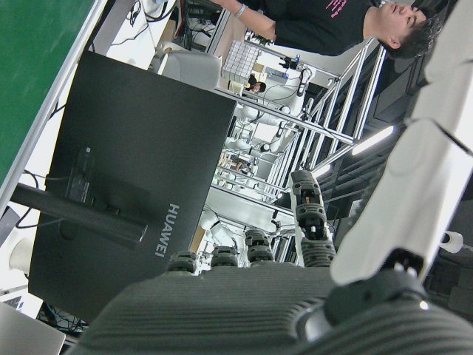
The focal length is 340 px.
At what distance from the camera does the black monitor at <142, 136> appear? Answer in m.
0.628m.
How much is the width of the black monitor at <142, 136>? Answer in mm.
The black monitor at <142, 136>: about 306mm.
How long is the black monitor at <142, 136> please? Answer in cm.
Around 49.4cm long.
